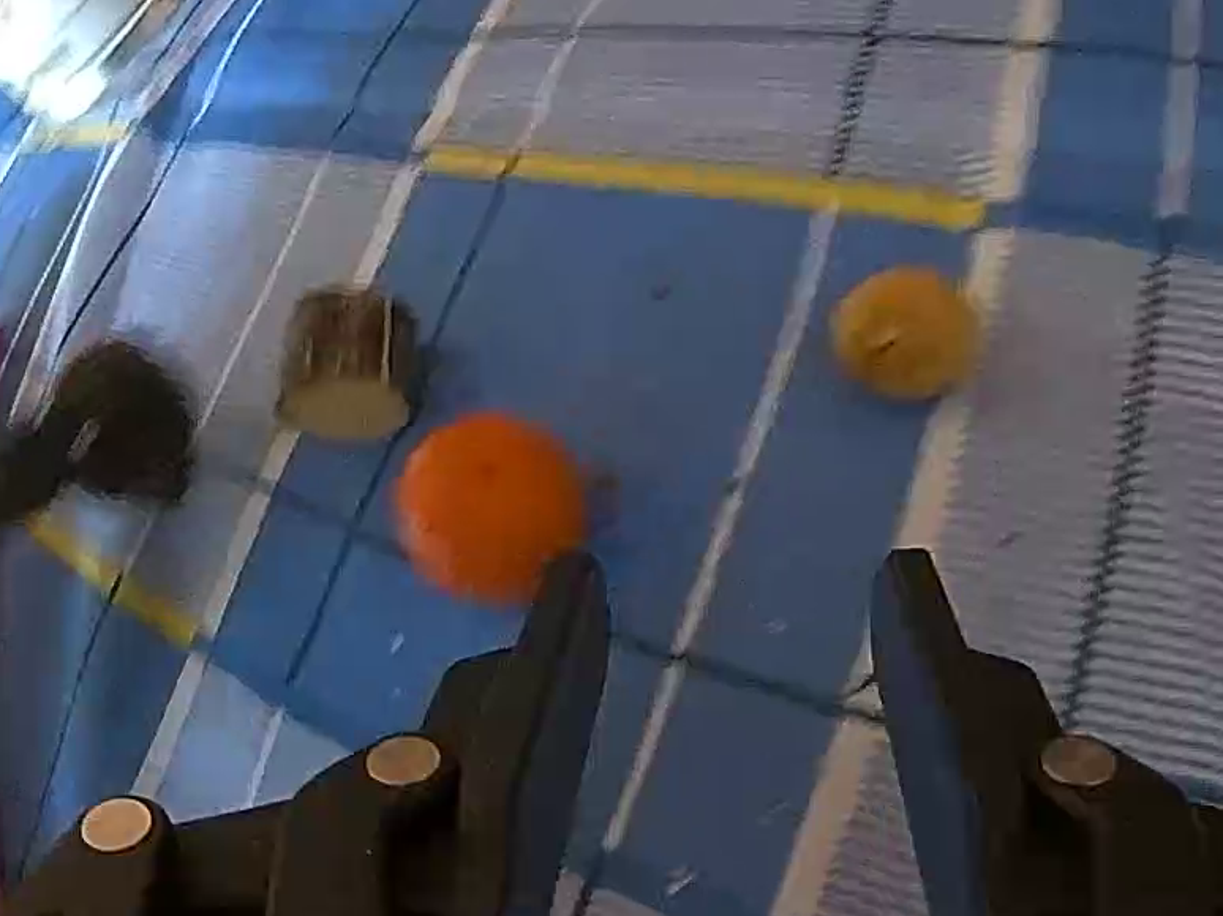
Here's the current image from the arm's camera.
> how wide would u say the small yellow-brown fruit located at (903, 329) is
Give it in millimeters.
27 millimeters.
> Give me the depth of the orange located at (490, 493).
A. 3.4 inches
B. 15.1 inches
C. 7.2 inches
C
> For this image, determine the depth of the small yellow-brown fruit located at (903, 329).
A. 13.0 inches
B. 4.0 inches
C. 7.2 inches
C
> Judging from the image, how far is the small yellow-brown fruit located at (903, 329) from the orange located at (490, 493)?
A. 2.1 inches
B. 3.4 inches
B
